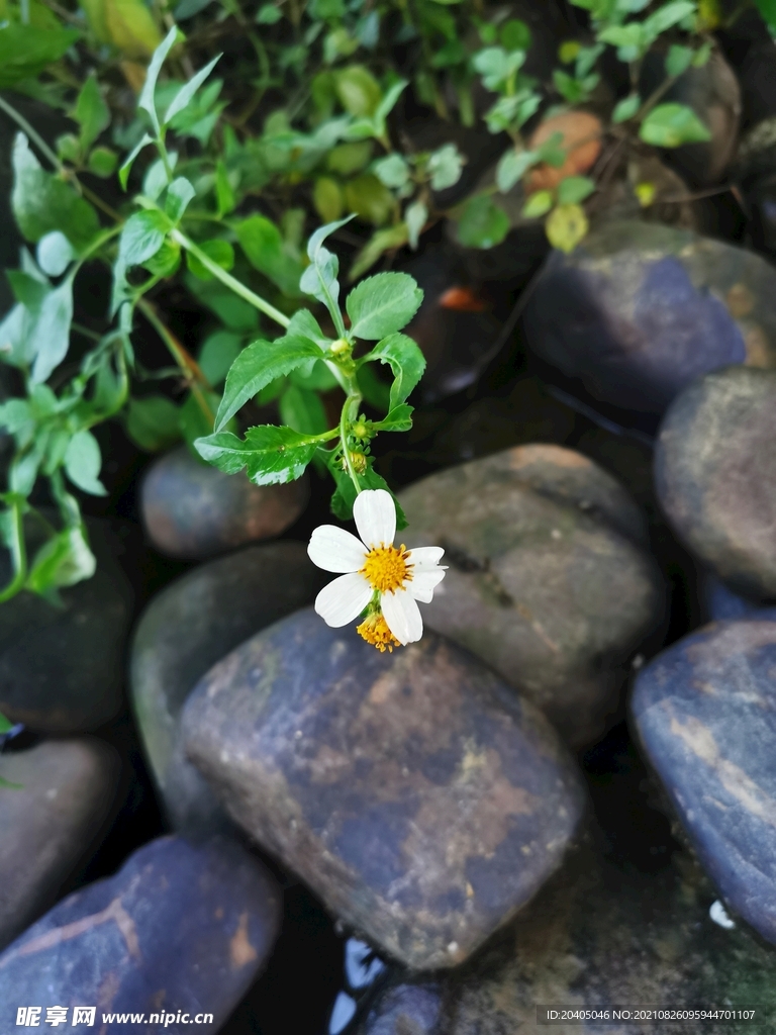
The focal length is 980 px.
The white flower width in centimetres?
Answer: 3.2 centimetres.
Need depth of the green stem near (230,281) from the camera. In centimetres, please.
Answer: 24.6 centimetres.
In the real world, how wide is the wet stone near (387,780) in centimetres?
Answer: 8.5 centimetres.
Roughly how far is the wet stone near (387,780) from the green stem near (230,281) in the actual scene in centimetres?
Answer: 15.0 centimetres.
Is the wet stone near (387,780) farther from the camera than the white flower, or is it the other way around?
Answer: The wet stone.
